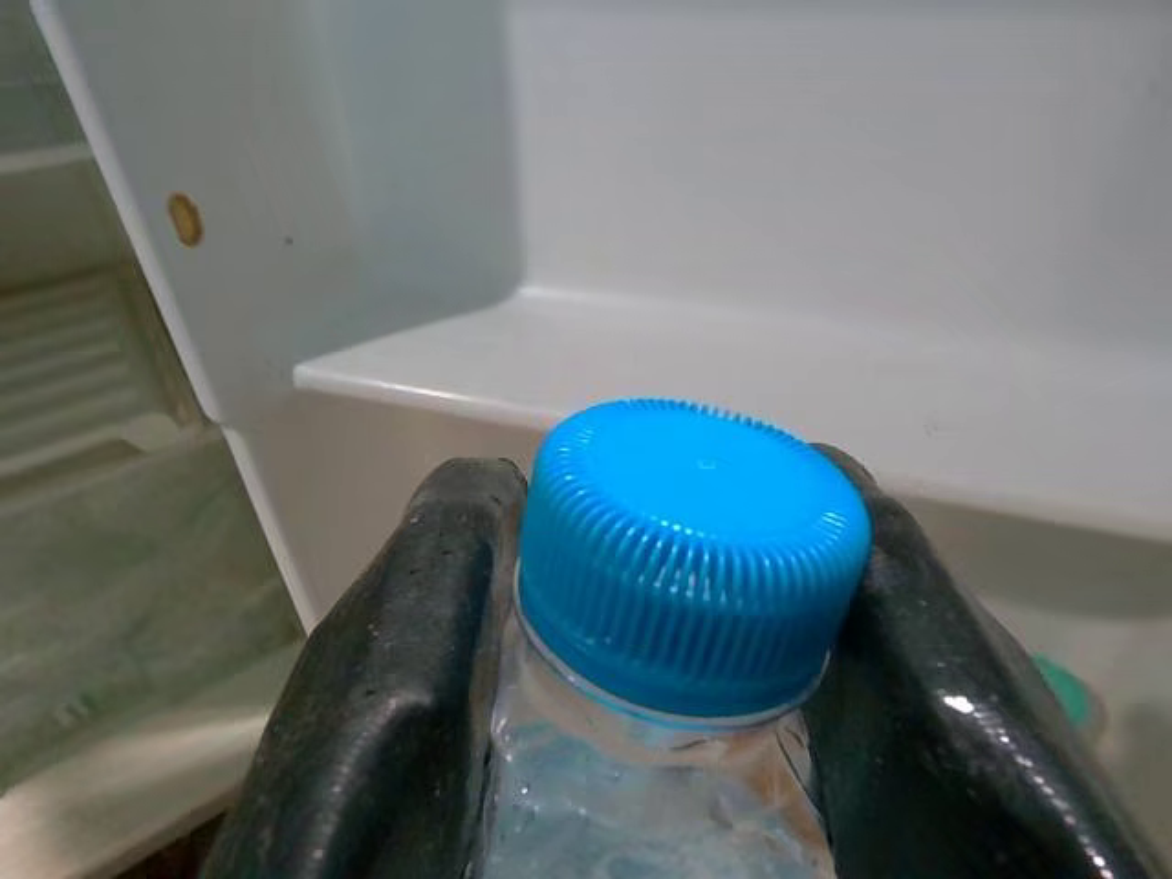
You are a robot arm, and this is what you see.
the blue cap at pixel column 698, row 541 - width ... 0.03 meters
